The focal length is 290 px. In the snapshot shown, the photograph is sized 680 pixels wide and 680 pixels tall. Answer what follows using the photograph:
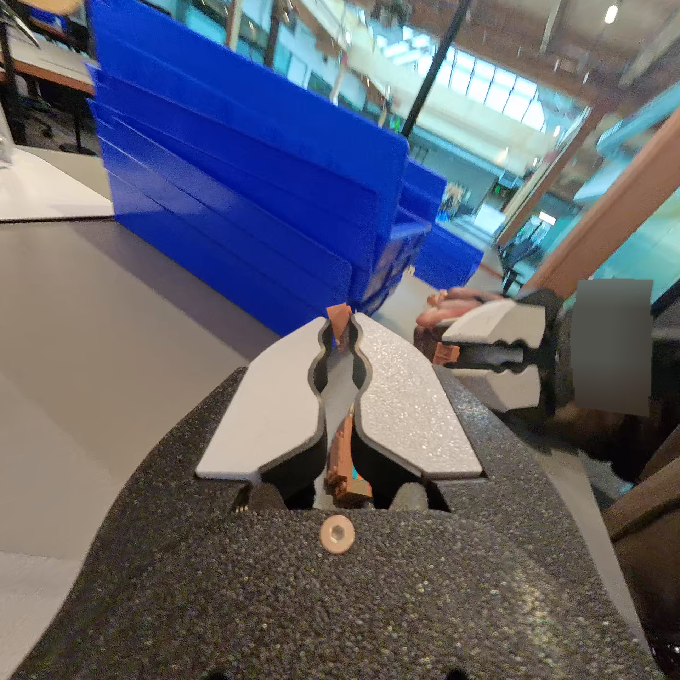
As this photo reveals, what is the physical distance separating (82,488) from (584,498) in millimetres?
394

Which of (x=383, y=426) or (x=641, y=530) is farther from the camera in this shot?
(x=641, y=530)

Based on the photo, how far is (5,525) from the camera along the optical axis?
112 mm

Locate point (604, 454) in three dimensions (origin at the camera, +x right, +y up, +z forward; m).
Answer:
(0.312, -0.135, 0.336)

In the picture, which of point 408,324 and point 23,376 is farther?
point 408,324

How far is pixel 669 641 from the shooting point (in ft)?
0.608

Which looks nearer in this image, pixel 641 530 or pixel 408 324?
pixel 641 530

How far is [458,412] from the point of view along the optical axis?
7.8cm

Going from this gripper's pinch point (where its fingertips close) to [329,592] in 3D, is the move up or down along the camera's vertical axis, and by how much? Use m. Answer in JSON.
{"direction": "down", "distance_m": 0.048}

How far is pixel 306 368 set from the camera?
9.4 centimetres

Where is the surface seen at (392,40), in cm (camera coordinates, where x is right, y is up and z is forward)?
(87.6, 501.9, 478.2)

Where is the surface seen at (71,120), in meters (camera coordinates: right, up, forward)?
(-2.684, 2.192, 2.854)

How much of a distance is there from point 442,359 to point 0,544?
0.199 m

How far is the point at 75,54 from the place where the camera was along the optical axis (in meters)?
1.487

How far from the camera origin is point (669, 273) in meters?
3.022

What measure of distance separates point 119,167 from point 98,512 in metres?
0.295

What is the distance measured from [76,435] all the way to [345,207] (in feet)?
0.658

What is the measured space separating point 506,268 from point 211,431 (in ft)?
10.047

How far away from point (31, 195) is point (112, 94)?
0.431ft

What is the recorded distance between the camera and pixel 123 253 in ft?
0.895

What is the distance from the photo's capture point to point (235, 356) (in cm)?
23.1

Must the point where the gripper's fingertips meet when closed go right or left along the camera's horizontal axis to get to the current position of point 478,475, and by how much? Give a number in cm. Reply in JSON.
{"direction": "right", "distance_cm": 3.1}

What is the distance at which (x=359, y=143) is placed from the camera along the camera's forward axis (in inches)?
6.84

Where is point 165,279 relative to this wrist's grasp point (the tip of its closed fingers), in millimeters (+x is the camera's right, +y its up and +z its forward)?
(-164, 47, 125)

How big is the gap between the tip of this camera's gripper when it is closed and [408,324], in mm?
297

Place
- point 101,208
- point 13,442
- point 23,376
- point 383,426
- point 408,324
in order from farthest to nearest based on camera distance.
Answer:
point 408,324
point 101,208
point 23,376
point 13,442
point 383,426

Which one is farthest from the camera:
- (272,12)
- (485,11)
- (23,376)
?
(485,11)
